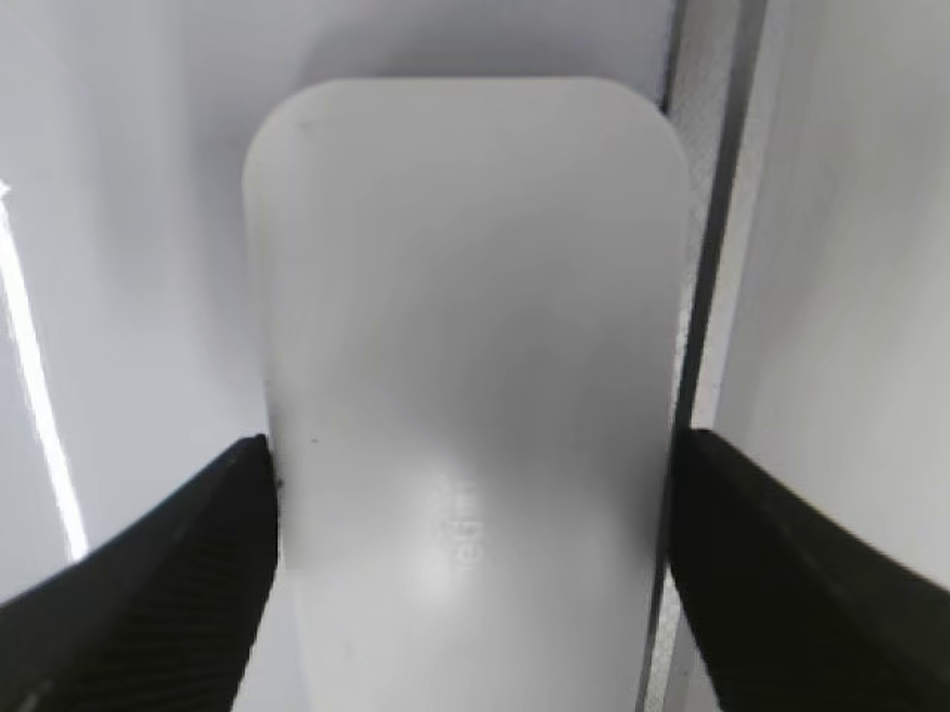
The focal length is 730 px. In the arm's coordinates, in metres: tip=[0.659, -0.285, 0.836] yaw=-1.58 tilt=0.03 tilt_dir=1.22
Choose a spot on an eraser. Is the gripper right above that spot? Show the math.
Eraser: at (468, 373)
Where the gripper would land: (471, 481)
Gap right in the picture ~ 0.000 m
Gap up in the picture ~ 0.023 m
Picture right, in the arm's axes = (cos(yaw), sin(yaw)) = (cos(-1.58), sin(-1.58)) = (-0.009, -1.000)
Picture up, in the arm's axes = (-sin(yaw), cos(yaw)) = (1.000, -0.009)
Move = gap right * picture right + gap up * picture up = 0.000 * (-0.009, -1.000) + 0.023 * (1.000, -0.009) = (0.023, 0.000) m
Target = tip + move = (0.659, -0.285) + (0.023, 0.000) = (0.682, -0.285) m
Length of the move = sqrt(0.023**2 + 0.000**2) = 0.023 m
Lined up (within 0.02 m)? 0.023 >= 0.02, so no
